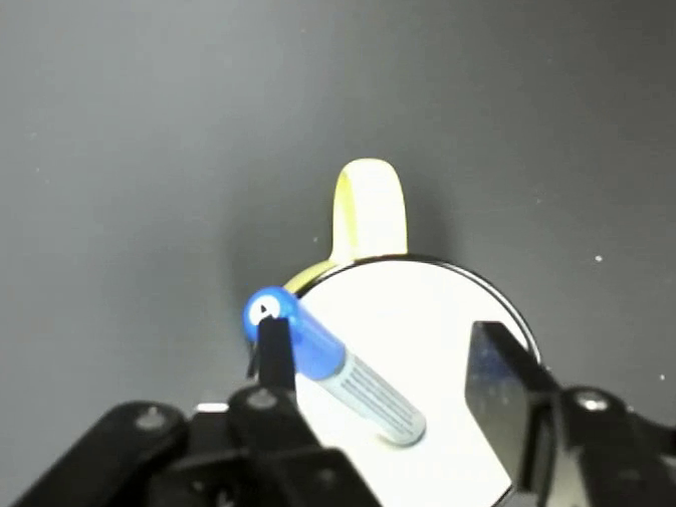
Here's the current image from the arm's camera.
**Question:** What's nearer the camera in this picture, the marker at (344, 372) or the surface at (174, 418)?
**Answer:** The surface at (174, 418).

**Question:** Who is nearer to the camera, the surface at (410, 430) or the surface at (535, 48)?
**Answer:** The surface at (410, 430).

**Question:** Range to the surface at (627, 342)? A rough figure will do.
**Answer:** Roughly 0.34 m.

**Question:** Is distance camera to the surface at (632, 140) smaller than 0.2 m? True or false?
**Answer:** False.

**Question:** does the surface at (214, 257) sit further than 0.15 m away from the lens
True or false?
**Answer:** True.

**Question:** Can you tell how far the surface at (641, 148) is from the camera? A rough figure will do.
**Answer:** Roughly 0.34 m.

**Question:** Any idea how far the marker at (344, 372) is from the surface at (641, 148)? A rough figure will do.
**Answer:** Roughly 0.19 m.

